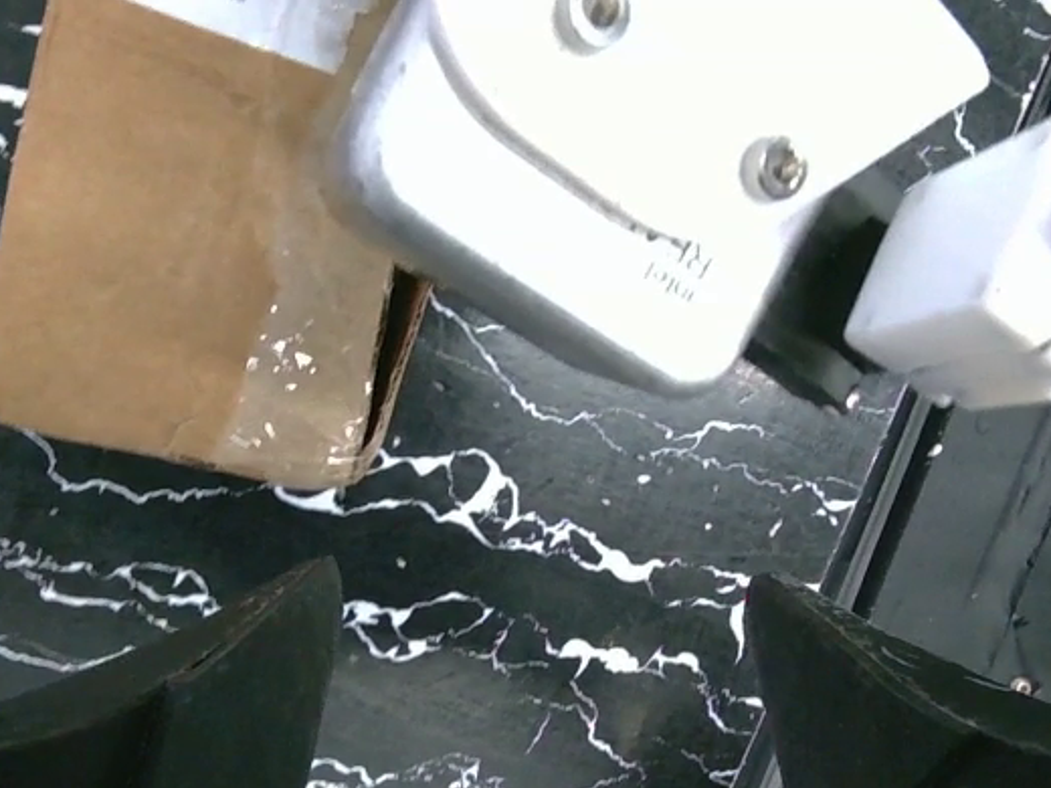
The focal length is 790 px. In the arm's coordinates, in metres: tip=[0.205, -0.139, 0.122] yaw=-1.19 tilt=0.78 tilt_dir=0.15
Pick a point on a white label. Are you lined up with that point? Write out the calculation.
White label: pixel (298, 27)
Where the gripper would land, going straight down: (475, 508)
Error right in the image: about -0.045 m
Error up in the image: about 0.110 m
Image right, in the arm's axes = (cos(yaw), sin(yaw)) = (cos(-1.19), sin(-1.19)) = (0.372, -0.928)
Image up, in the arm's axes = (-sin(yaw), cos(yaw)) = (0.928, 0.372)
Move = error right * image right + error up * image up = -0.045 * (0.372, -0.928) + 0.110 * (0.928, 0.372) = (0.085, 0.083) m
Target = tip + move = (0.205, -0.139) + (0.085, 0.083) = (0.290, -0.056) m
Length of the move = sqrt(0.085^2 + 0.083^2) = 0.119 m
Lined up (within 0.02 m)? 0.119 >= 0.02, so no
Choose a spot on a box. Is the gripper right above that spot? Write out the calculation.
Box: pixel (188, 314)
Where the gripper would land, going straight down: (475, 508)
Error right in the image: about -0.068 m
Error up in the image: about 0.052 m
Image right, in the arm's axes = (cos(yaw), sin(yaw)) = (cos(-1.19), sin(-1.19)) = (0.372, -0.928)
Image up, in the arm's axes = (-sin(yaw), cos(yaw)) = (0.928, 0.372)
Move = error right * image right + error up * image up = -0.068 * (0.372, -0.928) + 0.052 * (0.928, 0.372) = (0.023, 0.082) m
Target = tip + move = (0.205, -0.139) + (0.023, 0.082) = (0.228, -0.057) m
Length of the move = sqrt(0.023^2 + 0.082^2) = 0.085 m
Lined up (within 0.02 m)? 0.085 >= 0.02, so no
